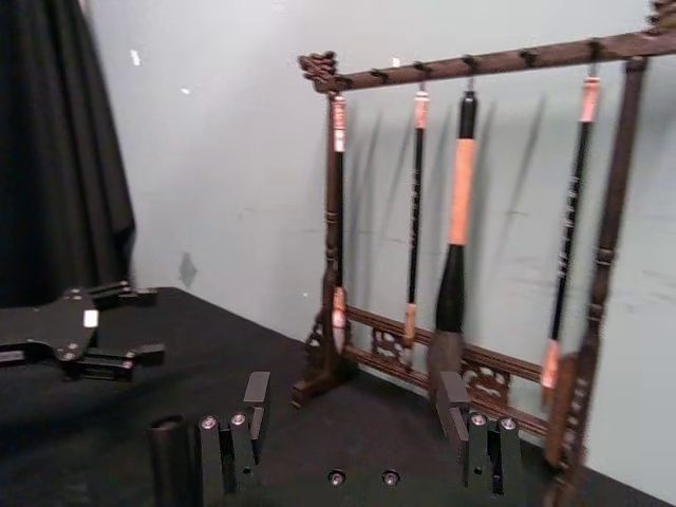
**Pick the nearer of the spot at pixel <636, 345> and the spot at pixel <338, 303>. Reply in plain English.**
The spot at pixel <636, 345> is nearer.

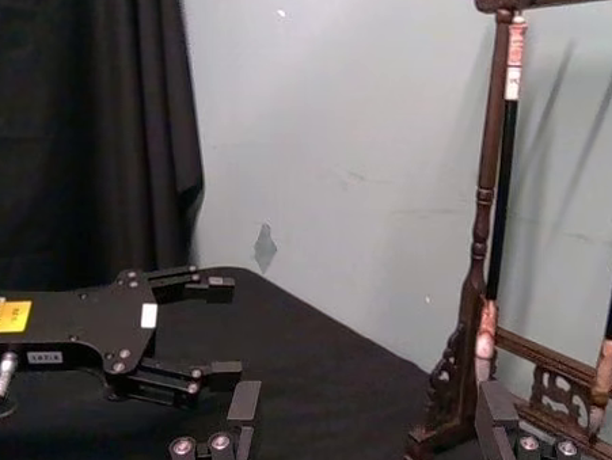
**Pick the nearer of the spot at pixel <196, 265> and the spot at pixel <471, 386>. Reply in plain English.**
The spot at pixel <471, 386> is nearer.

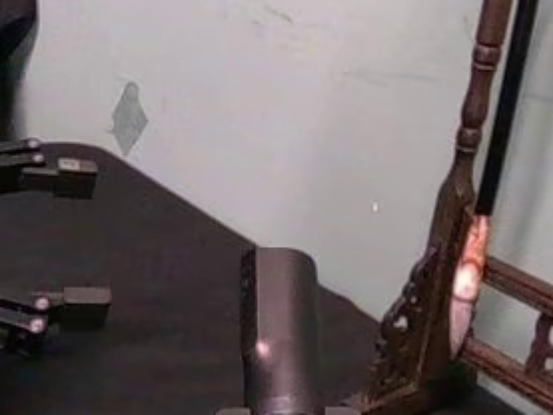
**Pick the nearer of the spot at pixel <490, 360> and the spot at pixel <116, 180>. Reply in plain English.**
The spot at pixel <490, 360> is nearer.

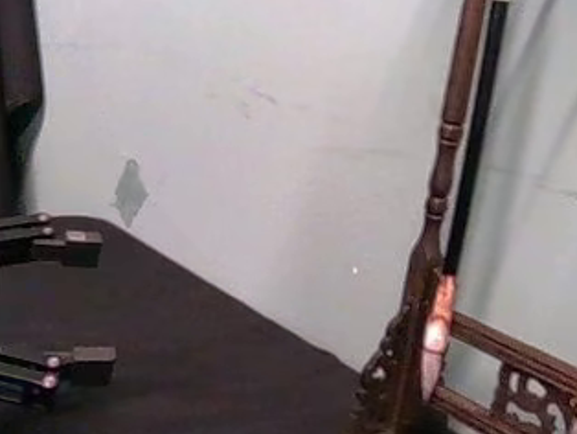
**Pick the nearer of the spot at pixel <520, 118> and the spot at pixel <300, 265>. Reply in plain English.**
The spot at pixel <520, 118> is nearer.

